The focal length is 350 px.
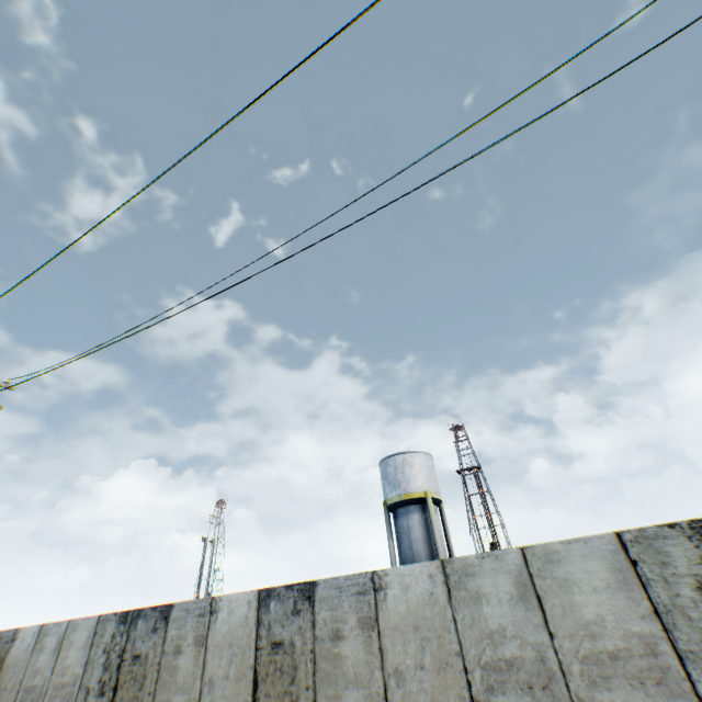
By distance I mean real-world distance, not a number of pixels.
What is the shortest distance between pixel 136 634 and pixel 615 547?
941 cm

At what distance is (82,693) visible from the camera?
7551 millimetres

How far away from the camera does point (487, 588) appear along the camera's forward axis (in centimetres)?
505

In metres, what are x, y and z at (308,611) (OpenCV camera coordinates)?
(-0.74, 4.53, 6.11)

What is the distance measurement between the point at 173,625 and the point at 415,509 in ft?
61.5

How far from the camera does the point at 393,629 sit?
211 inches

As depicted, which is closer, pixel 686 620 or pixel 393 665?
pixel 686 620

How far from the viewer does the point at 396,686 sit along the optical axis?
5.00 meters

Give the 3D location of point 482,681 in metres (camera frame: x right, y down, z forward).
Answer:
(1.71, 4.32, 4.59)

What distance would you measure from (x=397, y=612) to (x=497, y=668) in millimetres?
1472

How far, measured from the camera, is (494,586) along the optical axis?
503 centimetres

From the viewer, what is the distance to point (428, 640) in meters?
5.09

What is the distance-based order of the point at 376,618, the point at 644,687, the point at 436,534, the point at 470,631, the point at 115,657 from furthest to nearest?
the point at 436,534 > the point at 115,657 > the point at 376,618 > the point at 470,631 > the point at 644,687

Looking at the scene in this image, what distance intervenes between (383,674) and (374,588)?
3.42ft

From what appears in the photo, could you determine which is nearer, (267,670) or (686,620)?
(686,620)

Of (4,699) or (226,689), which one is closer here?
(226,689)

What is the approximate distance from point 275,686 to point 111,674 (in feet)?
14.5

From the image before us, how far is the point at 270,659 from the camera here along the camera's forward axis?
6016mm

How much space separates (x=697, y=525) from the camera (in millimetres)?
4344

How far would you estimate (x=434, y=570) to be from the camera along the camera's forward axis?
5484 millimetres

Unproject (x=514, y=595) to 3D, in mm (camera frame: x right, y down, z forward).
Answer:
(2272, 3382, 4863)

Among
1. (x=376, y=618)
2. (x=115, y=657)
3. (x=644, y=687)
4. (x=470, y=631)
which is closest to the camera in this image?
(x=644, y=687)

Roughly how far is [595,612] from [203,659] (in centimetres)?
673
